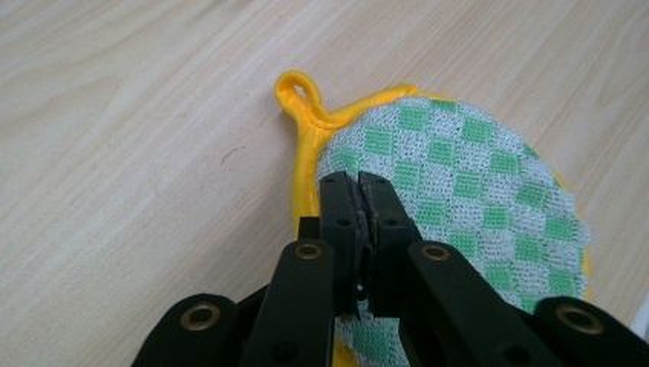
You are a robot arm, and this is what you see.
Need depth of the pot holder at <452, 190> from the camera. (in mm)
Answer:
Depth: 128mm.
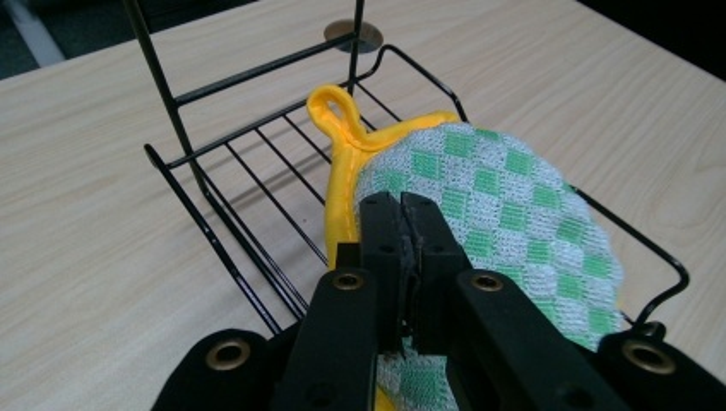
Need depth of the green-checked cloth at <504, 213> from the camera. (in mm)
Answer:
Depth: 130mm.
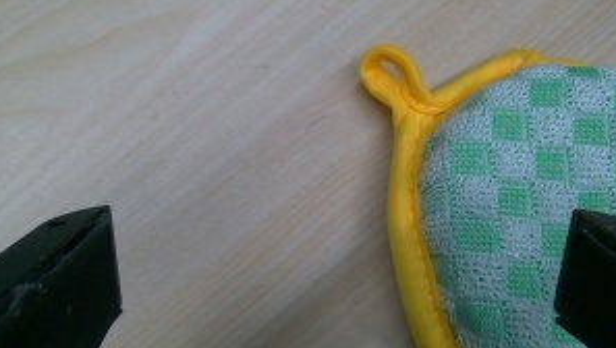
Need depth of the surface at <339, 257> from the camera. (in mm)
Answer:
Depth: 143mm.
